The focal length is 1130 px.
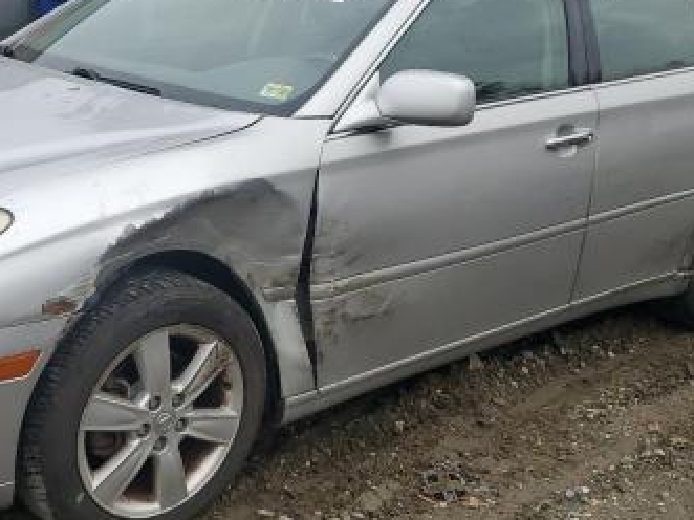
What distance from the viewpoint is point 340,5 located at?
3565mm

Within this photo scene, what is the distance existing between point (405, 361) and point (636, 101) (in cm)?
137

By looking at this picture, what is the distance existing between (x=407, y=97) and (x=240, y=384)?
905mm

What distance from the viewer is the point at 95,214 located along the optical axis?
266cm

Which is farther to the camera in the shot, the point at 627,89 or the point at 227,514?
the point at 627,89

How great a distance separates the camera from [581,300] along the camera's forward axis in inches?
164

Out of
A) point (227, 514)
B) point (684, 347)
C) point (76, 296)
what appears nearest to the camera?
point (76, 296)

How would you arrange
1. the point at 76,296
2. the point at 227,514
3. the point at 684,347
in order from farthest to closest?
the point at 684,347 → the point at 227,514 → the point at 76,296

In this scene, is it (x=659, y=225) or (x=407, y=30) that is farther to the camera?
(x=659, y=225)

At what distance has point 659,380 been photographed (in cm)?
438

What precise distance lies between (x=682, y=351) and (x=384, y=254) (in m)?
1.89

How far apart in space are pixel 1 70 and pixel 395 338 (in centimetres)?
155

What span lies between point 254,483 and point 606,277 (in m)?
1.64

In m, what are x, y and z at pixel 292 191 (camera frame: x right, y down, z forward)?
(-0.15, -0.18, 3.06)

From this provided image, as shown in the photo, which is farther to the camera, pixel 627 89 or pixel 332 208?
pixel 627 89

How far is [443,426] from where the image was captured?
12.4ft

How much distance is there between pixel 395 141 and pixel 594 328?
1.86 m

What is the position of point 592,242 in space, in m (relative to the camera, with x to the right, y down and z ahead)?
(0.85, -0.06, 4.08)

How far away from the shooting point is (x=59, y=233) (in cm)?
258

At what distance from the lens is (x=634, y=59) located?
4270mm

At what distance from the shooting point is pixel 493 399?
4025 mm

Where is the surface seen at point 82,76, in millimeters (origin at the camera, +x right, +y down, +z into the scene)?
(-833, -580, 3509)

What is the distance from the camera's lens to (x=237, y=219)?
9.67ft
